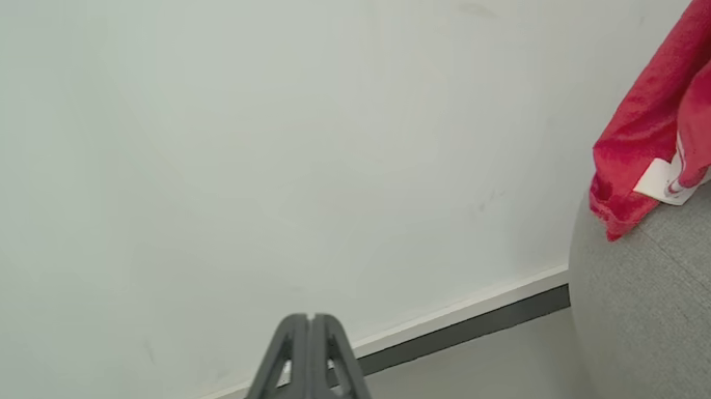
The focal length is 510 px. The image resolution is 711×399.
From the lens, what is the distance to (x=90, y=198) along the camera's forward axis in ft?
2.205

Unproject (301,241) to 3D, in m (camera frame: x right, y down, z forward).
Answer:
(-0.075, 0.058, 0.701)

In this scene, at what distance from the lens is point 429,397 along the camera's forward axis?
70.6cm

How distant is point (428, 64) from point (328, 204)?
0.205m

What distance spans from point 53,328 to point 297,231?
43.9 cm

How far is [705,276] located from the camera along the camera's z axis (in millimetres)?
276

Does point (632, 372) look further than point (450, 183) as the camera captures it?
No

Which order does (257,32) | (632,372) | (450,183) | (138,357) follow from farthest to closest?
(138,357), (450,183), (257,32), (632,372)

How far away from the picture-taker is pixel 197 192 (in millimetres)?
671

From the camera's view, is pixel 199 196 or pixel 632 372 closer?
pixel 632 372

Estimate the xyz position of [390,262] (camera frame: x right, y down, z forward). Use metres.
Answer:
(0.049, 0.088, 0.716)

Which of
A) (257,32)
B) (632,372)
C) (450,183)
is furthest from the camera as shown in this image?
(450,183)

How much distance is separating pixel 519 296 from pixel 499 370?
0.108 m

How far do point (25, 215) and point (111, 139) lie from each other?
0.183 metres

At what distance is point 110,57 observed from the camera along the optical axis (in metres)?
0.605

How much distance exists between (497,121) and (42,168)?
0.581 m

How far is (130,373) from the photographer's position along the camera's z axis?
795 millimetres

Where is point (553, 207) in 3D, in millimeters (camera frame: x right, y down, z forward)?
(256, 12, 687)

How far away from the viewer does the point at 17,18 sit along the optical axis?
0.586 metres

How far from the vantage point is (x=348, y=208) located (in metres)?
0.683

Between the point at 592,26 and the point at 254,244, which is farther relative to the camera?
the point at 254,244

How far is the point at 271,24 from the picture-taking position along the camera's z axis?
1.953 feet

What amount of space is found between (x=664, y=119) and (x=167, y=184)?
548mm
